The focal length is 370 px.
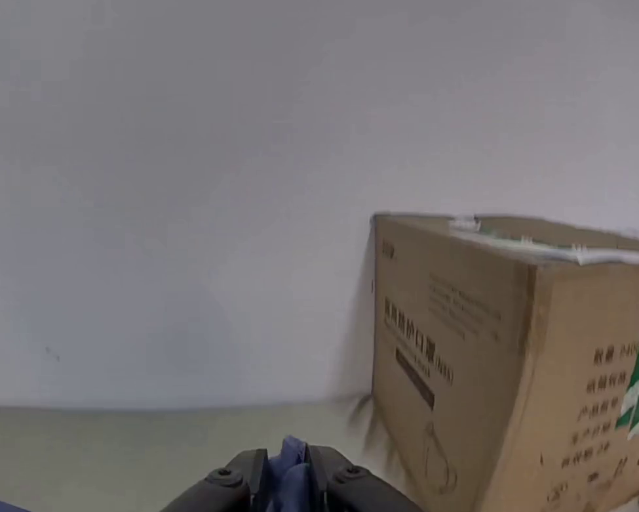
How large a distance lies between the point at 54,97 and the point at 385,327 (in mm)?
1050

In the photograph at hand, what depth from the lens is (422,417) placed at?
2.130 feet

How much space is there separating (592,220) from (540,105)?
1.333 feet

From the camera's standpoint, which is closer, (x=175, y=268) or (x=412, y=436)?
(x=412, y=436)

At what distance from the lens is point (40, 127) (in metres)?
0.772

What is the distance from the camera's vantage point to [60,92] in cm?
76.4

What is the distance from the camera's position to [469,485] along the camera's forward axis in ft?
1.485

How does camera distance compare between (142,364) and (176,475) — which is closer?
(176,475)

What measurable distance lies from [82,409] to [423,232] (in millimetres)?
1024

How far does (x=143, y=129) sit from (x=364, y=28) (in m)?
0.602

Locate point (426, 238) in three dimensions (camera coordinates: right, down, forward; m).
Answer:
(0.188, -0.032, 0.637)

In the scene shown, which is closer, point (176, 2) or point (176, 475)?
point (176, 475)

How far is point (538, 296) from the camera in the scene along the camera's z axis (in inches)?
14.01

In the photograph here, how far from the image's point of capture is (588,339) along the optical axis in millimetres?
373

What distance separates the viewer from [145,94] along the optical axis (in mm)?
804

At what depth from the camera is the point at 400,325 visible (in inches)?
30.86

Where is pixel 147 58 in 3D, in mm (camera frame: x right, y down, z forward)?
(-416, -502, 786)

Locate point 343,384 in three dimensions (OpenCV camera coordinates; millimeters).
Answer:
(69, 357, 1000)

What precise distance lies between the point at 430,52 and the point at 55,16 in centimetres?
101.6

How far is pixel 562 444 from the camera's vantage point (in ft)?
1.315

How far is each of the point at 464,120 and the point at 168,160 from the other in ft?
2.491
